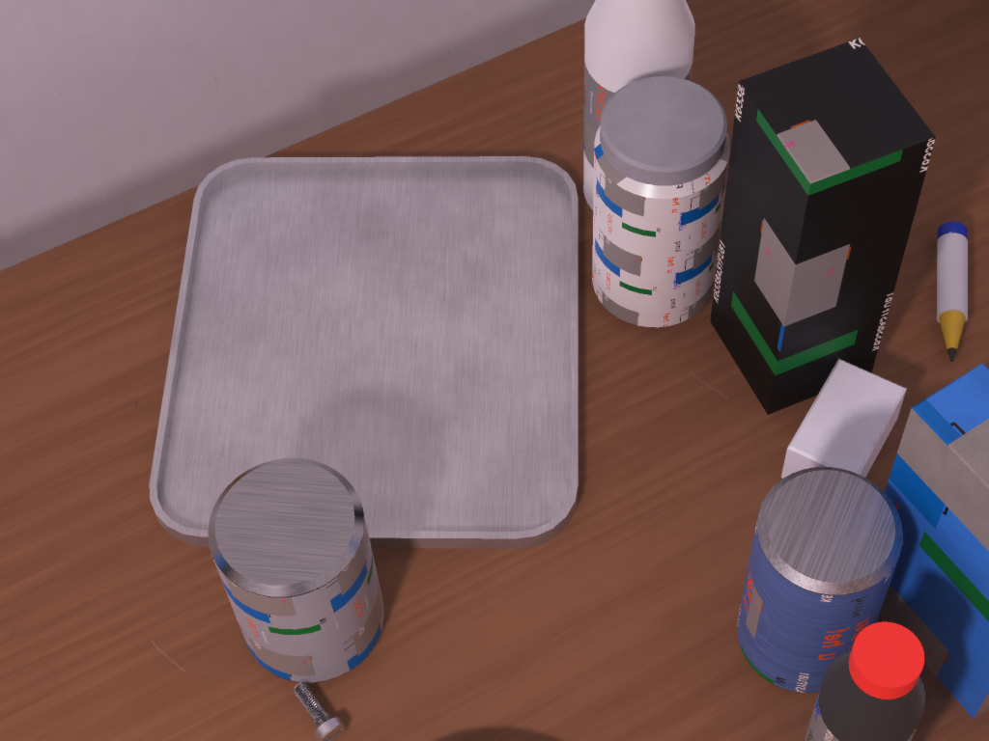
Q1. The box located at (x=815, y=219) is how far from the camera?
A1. 80.5 centimeters, roughly.

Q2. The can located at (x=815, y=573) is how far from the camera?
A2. 76.1 centimeters, roughly.

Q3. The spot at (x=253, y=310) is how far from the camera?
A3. 99.9 centimeters, roughly.

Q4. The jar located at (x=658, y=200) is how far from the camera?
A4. 88.0 centimeters, roughly.

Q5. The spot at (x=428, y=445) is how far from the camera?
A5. 94.4 centimeters, roughly.

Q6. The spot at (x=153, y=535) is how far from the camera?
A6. 92.3 centimeters, roughly.

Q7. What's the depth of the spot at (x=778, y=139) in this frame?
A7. About 79.4 centimeters.

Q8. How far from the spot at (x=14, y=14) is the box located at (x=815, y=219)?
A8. roughly 62.0 centimeters

